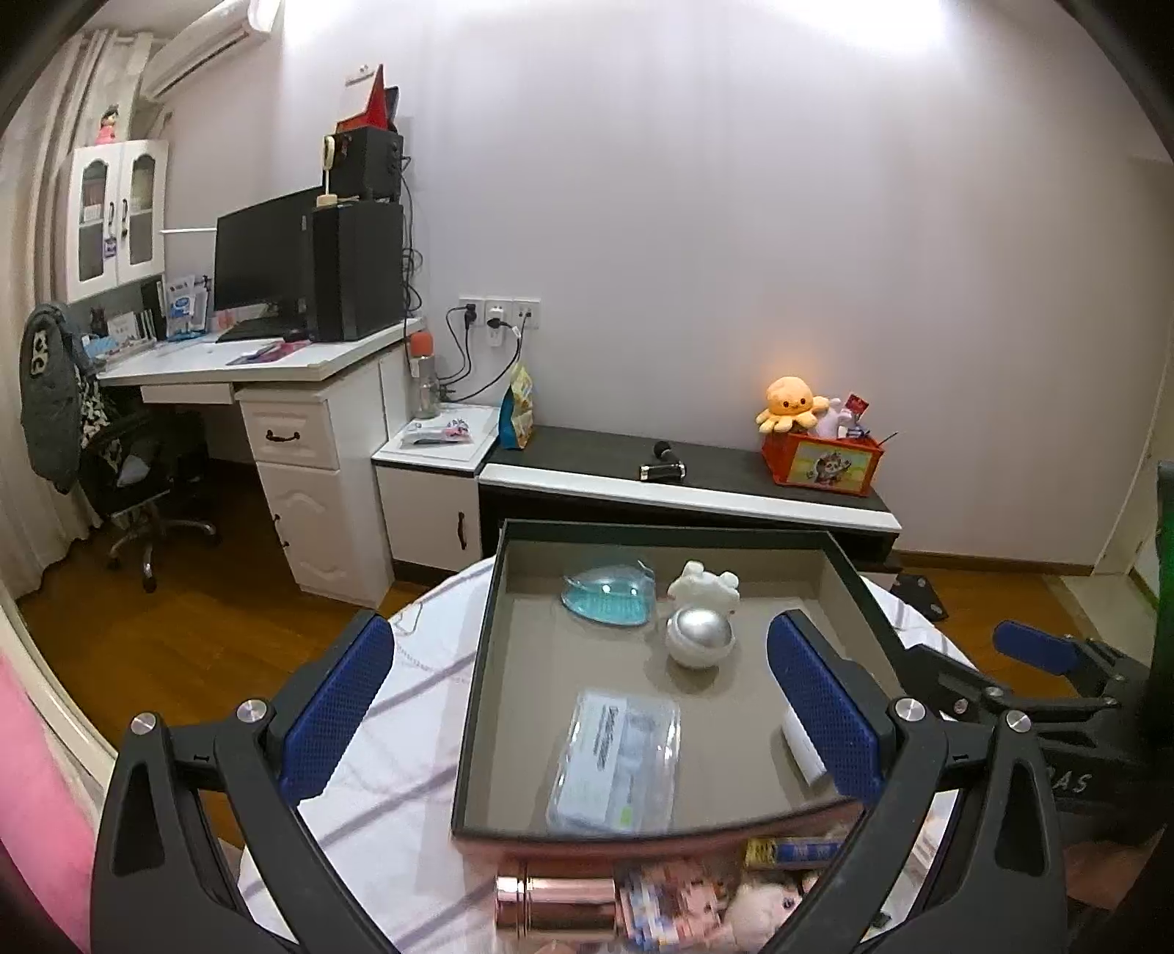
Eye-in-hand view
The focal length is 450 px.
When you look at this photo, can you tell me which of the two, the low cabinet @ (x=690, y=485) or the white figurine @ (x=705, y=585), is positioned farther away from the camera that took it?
low cabinet
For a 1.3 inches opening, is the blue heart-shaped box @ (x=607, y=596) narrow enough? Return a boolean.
false
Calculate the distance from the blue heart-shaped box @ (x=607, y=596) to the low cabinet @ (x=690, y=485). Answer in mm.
865
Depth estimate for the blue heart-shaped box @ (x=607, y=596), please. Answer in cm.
33.0
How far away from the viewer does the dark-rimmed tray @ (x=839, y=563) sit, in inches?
13.0
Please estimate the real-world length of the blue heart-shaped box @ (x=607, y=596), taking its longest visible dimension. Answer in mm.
71
